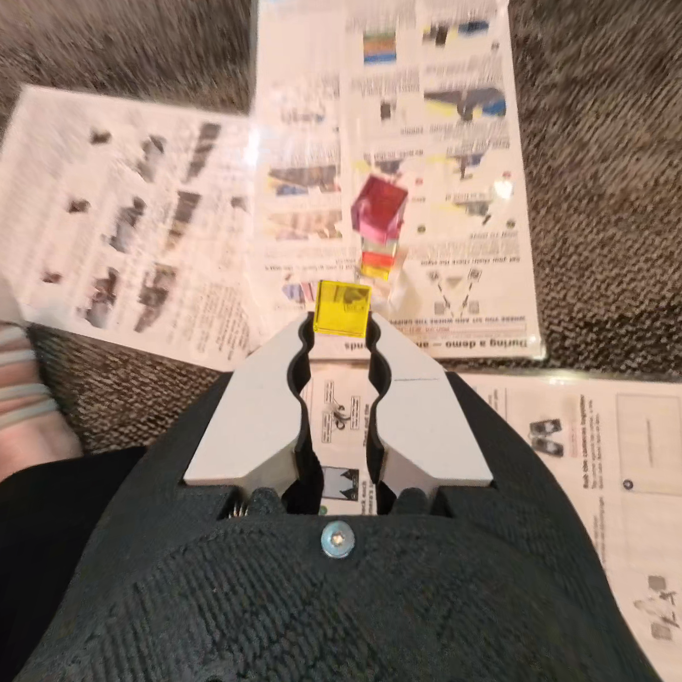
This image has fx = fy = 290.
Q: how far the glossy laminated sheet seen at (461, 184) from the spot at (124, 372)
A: It comes to 16 in.
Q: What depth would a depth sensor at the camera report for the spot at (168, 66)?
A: The depth is 14 in.
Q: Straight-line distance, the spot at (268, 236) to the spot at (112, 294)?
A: Estimated: 7 in.
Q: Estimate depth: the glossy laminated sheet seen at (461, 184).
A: Depth: 12 in.
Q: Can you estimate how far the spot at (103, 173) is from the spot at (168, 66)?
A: I get 6 in.
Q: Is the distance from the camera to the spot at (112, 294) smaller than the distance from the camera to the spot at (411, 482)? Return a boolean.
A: false
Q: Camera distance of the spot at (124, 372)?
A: I'd estimate 12 in.
